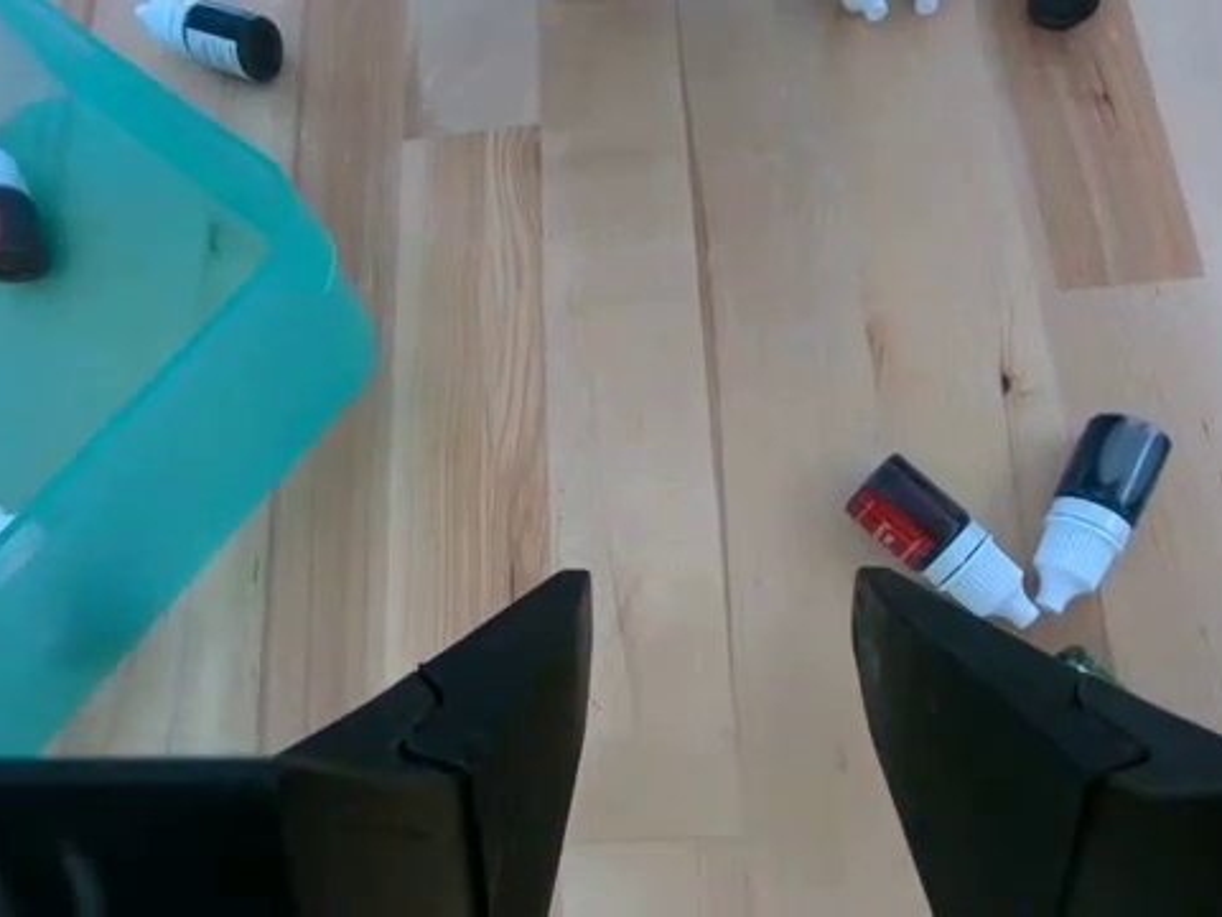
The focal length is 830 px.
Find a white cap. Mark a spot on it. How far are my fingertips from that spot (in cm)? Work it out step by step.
Where the fingertips would meet: at (728, 610), depth ≈ 11.0 cm
White cap: at (1085, 531), depth ≈ 18.7 cm
Ahead = object depth - fingertip depth = 18.7 - 11.0 = 7.7 cm
Right of the fingertips ≈ 8.9 cm
Down from the fingertips ≈ -0.4 cm
Straight-line distance = sqrt(ahead^2 + right^2 + down^2) = sqrt(7.7^2 + 8.9^2 + (-0.4)^2) = 11.8 cm
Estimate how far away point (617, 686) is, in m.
0.203
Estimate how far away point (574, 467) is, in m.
0.219
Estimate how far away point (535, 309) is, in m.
0.234
